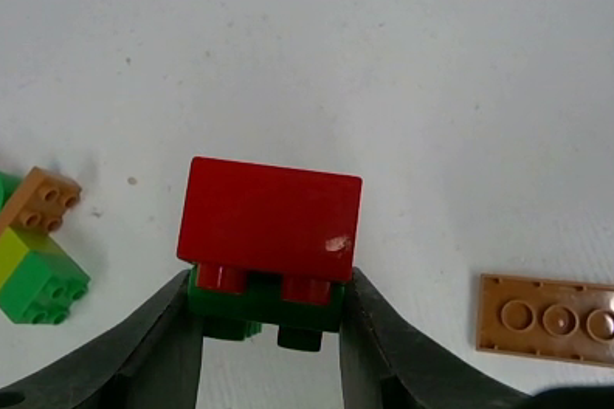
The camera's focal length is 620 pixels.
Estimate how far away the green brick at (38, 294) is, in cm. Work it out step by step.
Physical size ≈ 4.0 cm
Endpoints: (15, 323), (68, 258)
Size in the image = √((68 − 15)² + (323 − 258)²) = 84 px
Distance from the camera = focal length × physical size / size in the image = 620 × 4.0 / 84 = 29.5 cm
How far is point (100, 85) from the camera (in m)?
0.35
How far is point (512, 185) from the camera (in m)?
0.27
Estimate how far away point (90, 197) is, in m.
0.33
